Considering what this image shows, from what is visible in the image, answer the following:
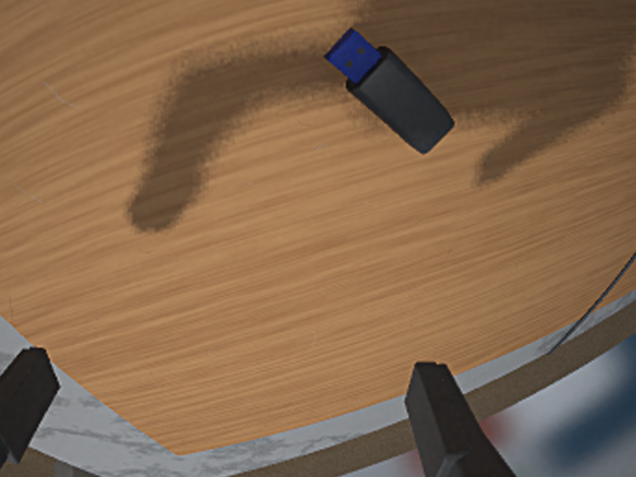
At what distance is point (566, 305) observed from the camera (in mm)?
283

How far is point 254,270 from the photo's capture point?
16.5cm

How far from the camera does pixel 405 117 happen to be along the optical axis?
0.409 feet

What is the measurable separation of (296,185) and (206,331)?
0.285ft

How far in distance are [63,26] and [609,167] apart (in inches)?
9.85

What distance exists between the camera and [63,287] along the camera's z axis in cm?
14.2

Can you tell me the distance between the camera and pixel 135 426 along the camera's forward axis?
23.2cm

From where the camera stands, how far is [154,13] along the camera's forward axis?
0.092 metres

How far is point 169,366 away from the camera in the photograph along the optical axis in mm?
195

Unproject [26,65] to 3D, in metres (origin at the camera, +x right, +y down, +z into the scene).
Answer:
(-0.080, -0.051, 0.087)

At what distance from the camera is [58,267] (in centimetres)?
13.5

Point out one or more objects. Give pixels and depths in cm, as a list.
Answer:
- plug (391, 91): 11.7 cm

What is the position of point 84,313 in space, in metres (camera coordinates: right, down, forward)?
(-0.101, 0.032, 0.154)
